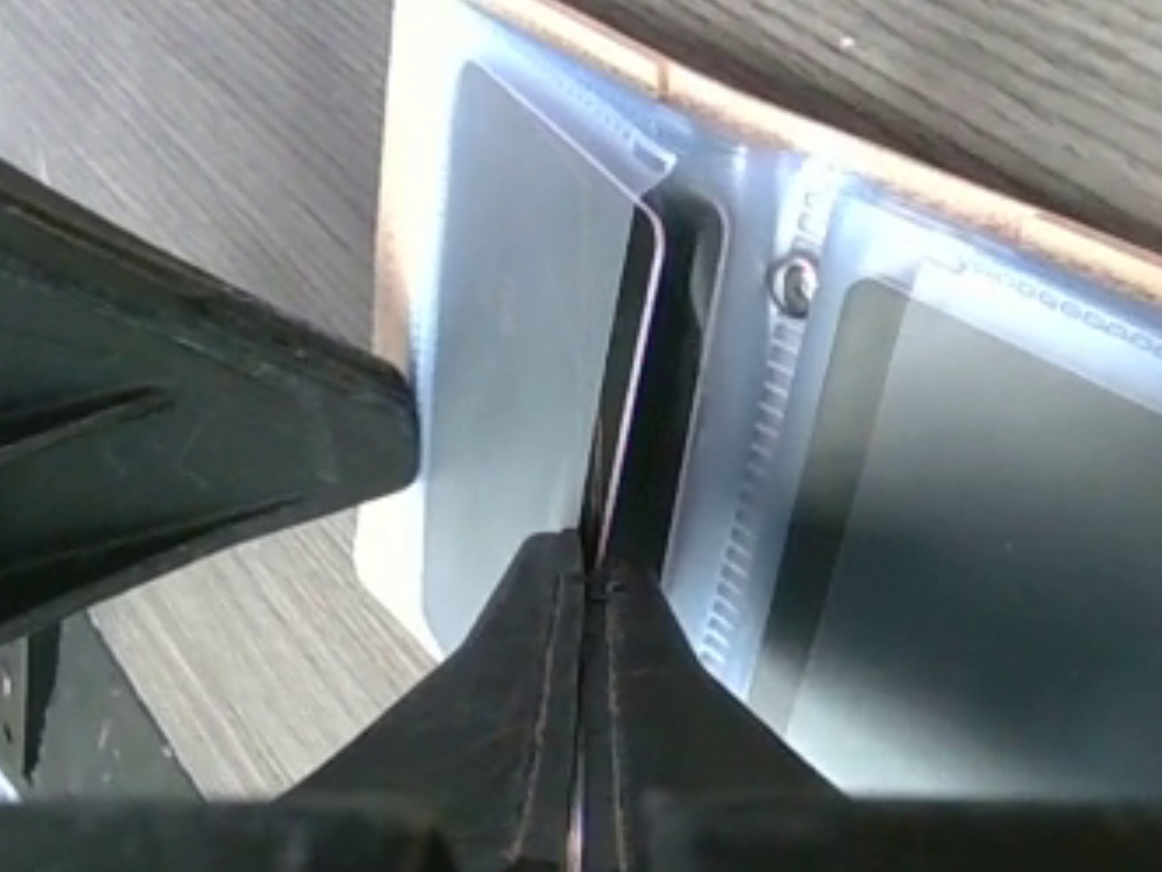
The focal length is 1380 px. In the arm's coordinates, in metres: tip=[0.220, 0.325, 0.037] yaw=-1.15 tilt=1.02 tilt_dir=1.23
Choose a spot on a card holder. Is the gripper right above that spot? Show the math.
Card holder: pixel (1051, 516)
Spot straight below the gripper: (722, 537)
Gap right in the picture ≈ 0.048 m
Gap up in the picture ≈ 0.016 m
Picture right, in the arm's axes = (cos(yaw), sin(yaw)) = (cos(-1.15), sin(-1.15)) = (0.408, -0.913)
Picture up, in the arm's axes = (-sin(yaw), cos(yaw)) = (0.913, 0.408)
Move = gap right × picture right + gap up × picture up = 0.048 × (0.408, -0.913) + 0.016 × (0.913, 0.408) = (0.034, -0.037) m
Goal = tip + move = (0.220, 0.325) + (0.034, -0.037) = (0.254, 0.288) m
Distance to move = √(0.034² + (-0.037)²) = 0.050 m
Lined up (within 0.02 m)? 0.050 ≥ 0.02, so no
